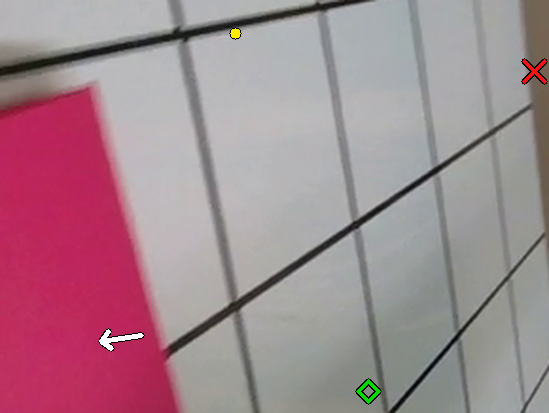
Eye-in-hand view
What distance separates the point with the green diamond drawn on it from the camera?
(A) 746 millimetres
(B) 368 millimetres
(B)
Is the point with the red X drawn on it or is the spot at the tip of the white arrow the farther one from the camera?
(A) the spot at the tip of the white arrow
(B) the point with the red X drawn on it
(B)
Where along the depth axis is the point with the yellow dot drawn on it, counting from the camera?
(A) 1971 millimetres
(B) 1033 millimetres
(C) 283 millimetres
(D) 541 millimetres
(C)
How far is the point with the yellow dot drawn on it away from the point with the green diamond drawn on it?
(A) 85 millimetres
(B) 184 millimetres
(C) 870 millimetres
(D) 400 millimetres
(B)
